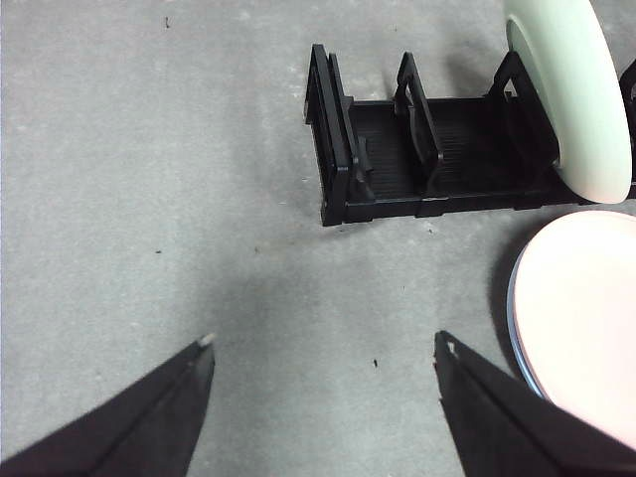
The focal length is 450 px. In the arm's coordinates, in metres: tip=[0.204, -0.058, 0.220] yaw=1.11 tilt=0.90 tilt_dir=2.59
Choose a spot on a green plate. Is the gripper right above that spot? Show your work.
Green plate: pixel (576, 99)
Going straight down, the gripper lands at: (294, 441)
Offset right in the image ≈ 0.158 m
Offset up in the image ≈ 0.176 m
Image right, in the arm's axes = (cos(yaw), sin(yaw)) = (cos(1.11), sin(1.11)) = (0.445, 0.896)
Image up, in the arm's axes = (-sin(yaw), cos(yaw)) = (-0.896, 0.445)
Move = offset right × image right + offset up × image up = 0.158 × (0.445, 0.896) + 0.176 × (-0.896, 0.445) = (-0.087, 0.220) m
New position = tip + move = (0.204, -0.058) + (-0.087, 0.220) = (0.117, 0.162) m
Length of the move = √((-0.087)² + 0.220²) = 0.237 m
Lined up (within 0.02 m)? 0.237 ≥ 0.02, so no
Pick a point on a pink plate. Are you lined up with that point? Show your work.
Pink plate: pixel (587, 309)
Going straight down, the gripper lands at: (294, 441)
Offset right in the image ≈ 0.227 m
Offset up in the image ≈ 0.097 m
Image right, in the arm's axes = (cos(yaw), sin(yaw)) = (cos(1.11), sin(1.11)) = (0.445, 0.896)
Image up, in the arm's axes = (-sin(yaw), cos(yaw)) = (-0.896, 0.445)
Move = offset right × image right + offset up × image up = 0.227 × (0.445, 0.896) + 0.097 × (-0.896, 0.445) = (0.014, 0.247) m
New position = tip + move = (0.204, -0.058) + (0.014, 0.247) = (0.218, 0.189) m
Length of the move = √(0.014² + 0.247²) = 0.247 m
Lined up (within 0.02 m)? 0.247 ≥ 0.02, so no
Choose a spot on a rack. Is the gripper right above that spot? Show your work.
Rack: pixel (397, 149)
Going straight down, the gripper lands at: (294, 441)
Offset right in the image ≈ 0.084 m
Offset up in the image ≈ 0.239 m
Image right, in the arm's axes = (cos(yaw), sin(yaw)) = (cos(1.11), sin(1.11)) = (0.445, 0.896)
Image up, in the arm's axes = (-sin(yaw), cos(yaw)) = (-0.896, 0.445)
Move = offset right × image right + offset up × image up = 0.084 × (0.445, 0.896) + 0.239 × (-0.896, 0.445) = (-0.177, 0.182) m
New position = tip + move = (0.204, -0.058) + (-0.177, 0.182) = (0.027, 0.124) m
Length of the move = √((-0.177)² + 0.182²) = 0.254 m
Lined up (within 0.02 m)? 0.254 ≥ 0.02, so no
